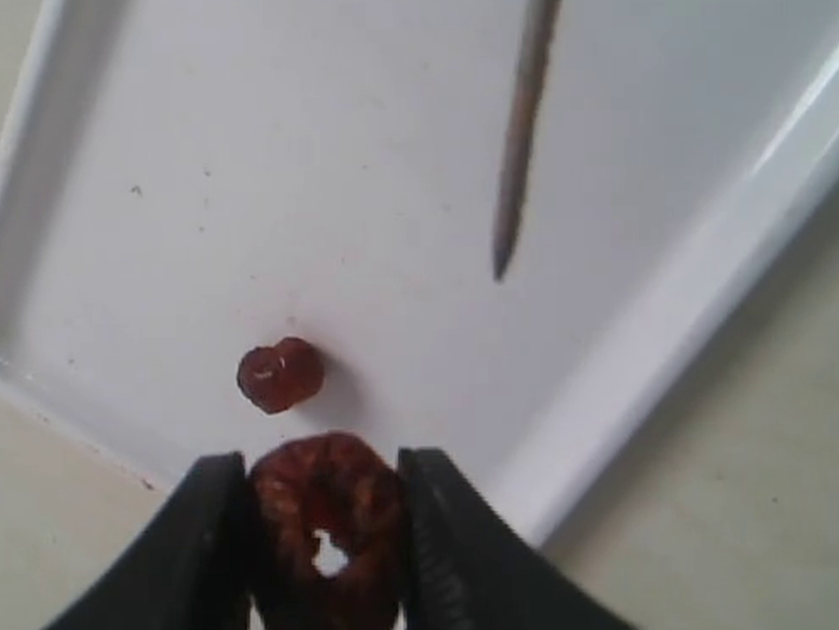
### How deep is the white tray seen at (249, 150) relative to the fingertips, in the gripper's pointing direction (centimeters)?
13.2 centimeters

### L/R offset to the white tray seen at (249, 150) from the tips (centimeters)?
left by 1.8 centimeters

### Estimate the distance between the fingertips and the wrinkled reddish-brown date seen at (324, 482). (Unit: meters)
0.012 meters

